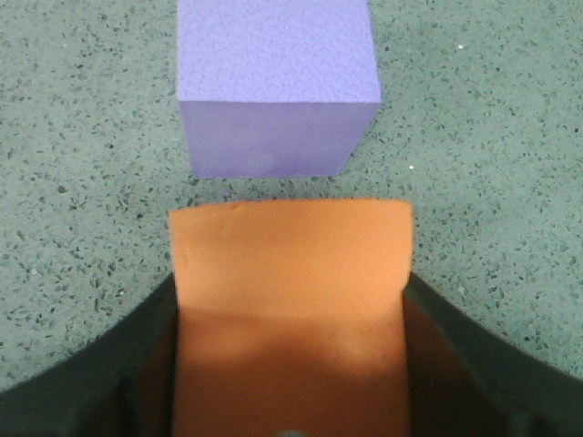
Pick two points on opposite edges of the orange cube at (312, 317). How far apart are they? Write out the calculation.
Physical size ≈ 4.8 cm
Endpoints: (178, 317), (404, 317)
Apparent size = 404 − 178 = 226 px
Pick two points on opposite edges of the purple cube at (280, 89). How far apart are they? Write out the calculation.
Physical size ≈ 5.7 cm
Endpoints: (178, 89), (380, 89)
Apparent size = 380 − 178 = 202 px
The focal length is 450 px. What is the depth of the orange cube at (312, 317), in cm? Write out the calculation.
Depth = focal length × physical size / apparent size = 450 × 4.8 / 226 = 9.6 cm
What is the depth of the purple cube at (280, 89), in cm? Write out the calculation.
Depth = focal length × physical size / apparent size = 450 × 5.7 / 202 = 12.7 cm
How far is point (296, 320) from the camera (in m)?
0.096
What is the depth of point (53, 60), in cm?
18.8
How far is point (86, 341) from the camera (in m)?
0.154
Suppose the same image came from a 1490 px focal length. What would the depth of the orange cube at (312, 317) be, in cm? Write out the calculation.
Depth = focal length × physical size / apparent size = 1490 × 4.8 / 226 = 31.6 cm
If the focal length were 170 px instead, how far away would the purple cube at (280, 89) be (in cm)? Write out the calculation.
Depth = focal length × physical size / apparent size = 170 × 5.7 / 202 = 4.8 cm
